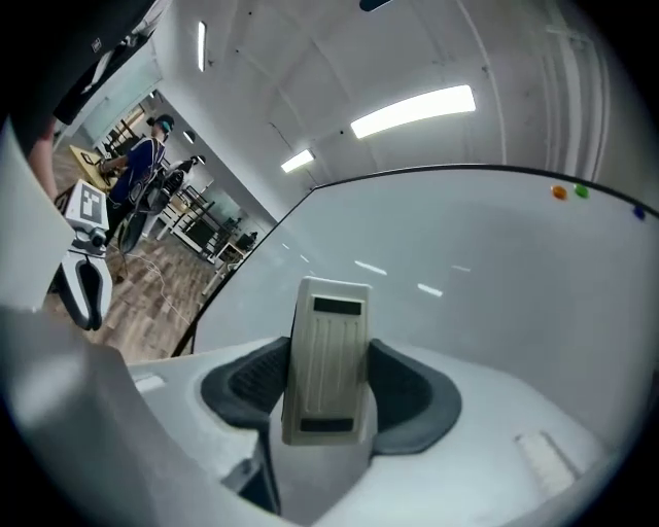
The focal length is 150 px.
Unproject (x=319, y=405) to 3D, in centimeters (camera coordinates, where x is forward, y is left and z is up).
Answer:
(7.0, 0.6, -8.2)

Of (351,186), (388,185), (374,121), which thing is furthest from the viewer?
(374,121)

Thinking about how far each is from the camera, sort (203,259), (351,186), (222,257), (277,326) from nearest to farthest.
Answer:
(277,326) → (351,186) → (203,259) → (222,257)

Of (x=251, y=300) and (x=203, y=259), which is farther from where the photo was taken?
(x=203, y=259)

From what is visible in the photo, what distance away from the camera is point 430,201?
0.861ft

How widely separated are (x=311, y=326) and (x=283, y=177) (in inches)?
193.59

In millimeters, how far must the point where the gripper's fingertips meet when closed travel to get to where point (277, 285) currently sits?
282

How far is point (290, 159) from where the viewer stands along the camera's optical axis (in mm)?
2671

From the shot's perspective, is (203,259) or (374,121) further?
(203,259)

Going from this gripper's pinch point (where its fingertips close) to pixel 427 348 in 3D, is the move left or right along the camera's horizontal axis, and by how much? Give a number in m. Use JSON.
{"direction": "right", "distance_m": 0.107}

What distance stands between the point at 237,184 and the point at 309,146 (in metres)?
2.40

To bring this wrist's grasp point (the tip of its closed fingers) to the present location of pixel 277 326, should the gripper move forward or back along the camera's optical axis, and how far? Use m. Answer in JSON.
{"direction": "forward", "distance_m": 0.165}

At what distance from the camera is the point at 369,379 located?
0.268 feet

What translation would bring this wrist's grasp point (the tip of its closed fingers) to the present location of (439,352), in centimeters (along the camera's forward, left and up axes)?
(1.7, -11.6, -3.7)

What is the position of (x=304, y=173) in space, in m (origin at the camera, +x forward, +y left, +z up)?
(3.913, 0.705, 2.432)

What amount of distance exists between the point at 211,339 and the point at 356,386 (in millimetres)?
524

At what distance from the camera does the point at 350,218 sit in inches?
14.88

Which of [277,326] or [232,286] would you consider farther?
[232,286]

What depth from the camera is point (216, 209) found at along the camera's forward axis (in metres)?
4.42

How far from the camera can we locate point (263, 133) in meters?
3.30

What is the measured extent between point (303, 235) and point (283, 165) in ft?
10.95

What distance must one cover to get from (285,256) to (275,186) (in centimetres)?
451.0

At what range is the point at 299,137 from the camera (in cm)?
298.0

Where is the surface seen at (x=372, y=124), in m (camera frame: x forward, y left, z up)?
(1.254, -0.431, 1.410)

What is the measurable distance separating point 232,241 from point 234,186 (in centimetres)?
173.1

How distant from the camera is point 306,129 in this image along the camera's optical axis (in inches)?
106.64

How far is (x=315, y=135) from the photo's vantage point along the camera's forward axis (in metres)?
2.73
